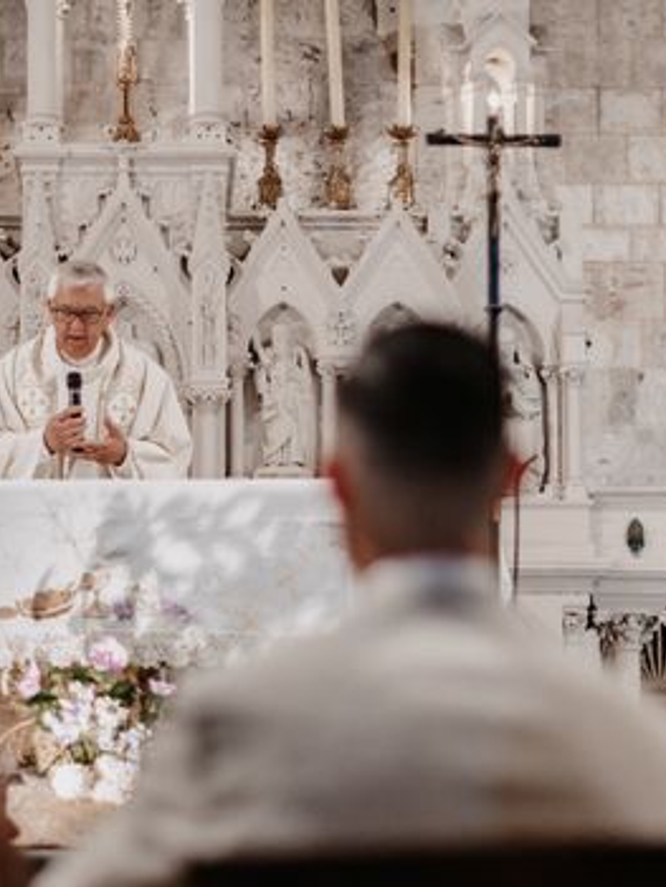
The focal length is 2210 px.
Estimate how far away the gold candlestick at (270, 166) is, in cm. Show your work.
Endpoints: (269, 125), (269, 209)
Real span ~ 33.4 cm
Span in pixels = 209 - 125 = 84 px
Distance from the camera = focal length * real span / span in pixels = 2210 * 33.4 / 84 = 878.7 cm
